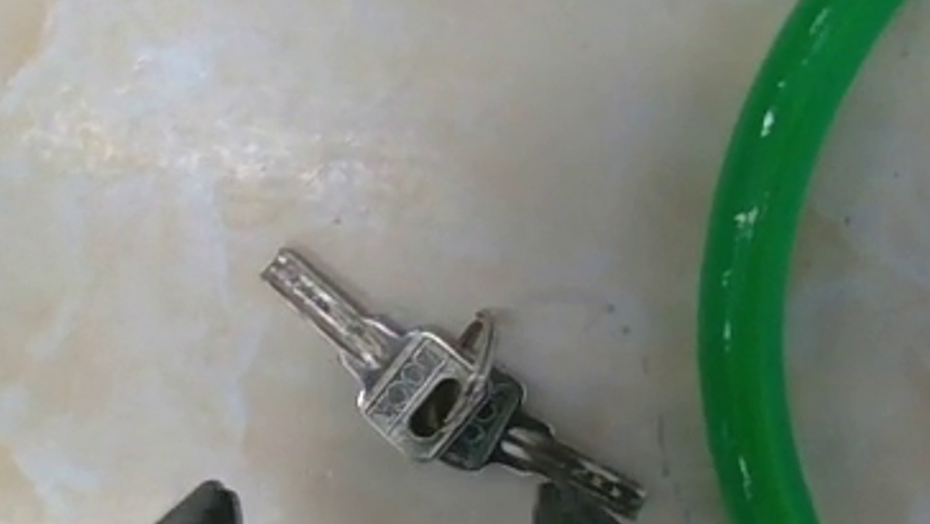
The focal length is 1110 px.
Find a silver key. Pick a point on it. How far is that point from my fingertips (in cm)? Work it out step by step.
Where the fingertips would meet: at (395, 505), depth: about 14.9 cm
Silver key: at (443, 397), depth: about 17.7 cm
Forward = object depth - fingertip depth = 17.7 - 14.9 = 2.8 cm
Right of the fingertips: about 0.7 cm
Down from the fingertips: about -1.3 cm
Total distance = sqrt(forward^2 + right^2 + down^2) = sqrt(2.8^2 + 0.7^2 + (-1.3)^2) = 3.2 cm
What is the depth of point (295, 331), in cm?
17.9
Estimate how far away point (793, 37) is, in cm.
15.8
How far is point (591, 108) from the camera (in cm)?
17.0
